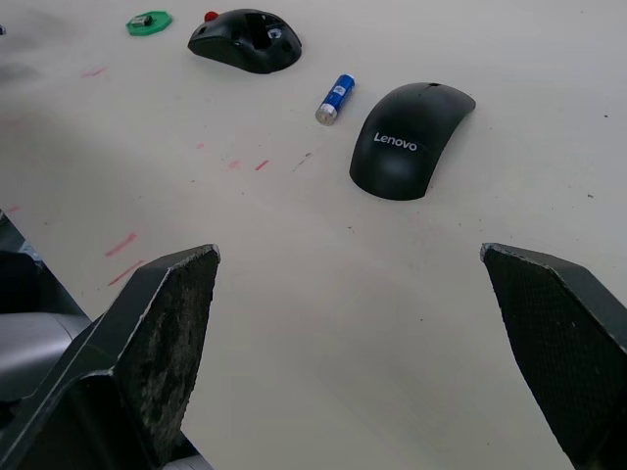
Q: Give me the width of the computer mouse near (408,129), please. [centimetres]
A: 4.8 cm
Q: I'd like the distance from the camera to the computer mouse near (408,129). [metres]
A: 0.217 m
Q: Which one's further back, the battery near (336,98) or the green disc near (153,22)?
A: the green disc
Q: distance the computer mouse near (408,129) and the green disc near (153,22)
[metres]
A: 0.333 m
